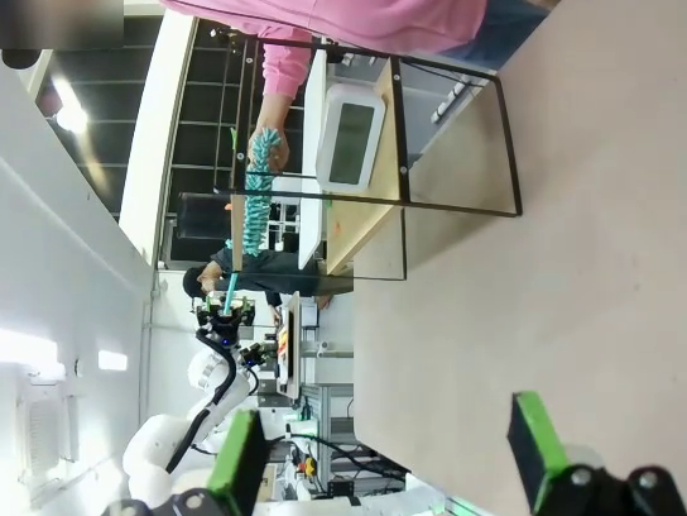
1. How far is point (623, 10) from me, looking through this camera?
348 millimeters
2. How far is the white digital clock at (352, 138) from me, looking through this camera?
588 millimeters
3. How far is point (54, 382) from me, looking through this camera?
2775 millimeters
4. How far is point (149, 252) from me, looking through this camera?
5217 millimeters
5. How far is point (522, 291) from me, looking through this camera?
525 millimeters
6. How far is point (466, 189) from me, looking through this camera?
673 millimeters
